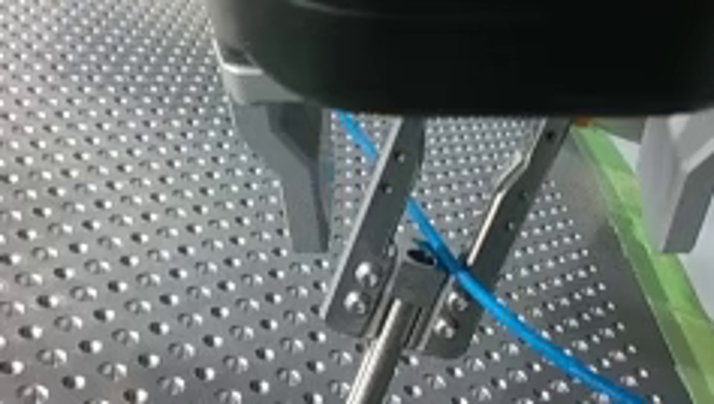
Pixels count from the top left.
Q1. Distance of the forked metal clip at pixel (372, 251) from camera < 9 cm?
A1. no

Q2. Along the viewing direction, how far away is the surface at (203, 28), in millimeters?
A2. about 685 mm

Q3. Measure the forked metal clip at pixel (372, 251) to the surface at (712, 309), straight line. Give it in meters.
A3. about 0.412 m

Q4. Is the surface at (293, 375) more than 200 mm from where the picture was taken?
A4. yes

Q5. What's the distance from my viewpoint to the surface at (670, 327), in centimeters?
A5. about 48.6 cm

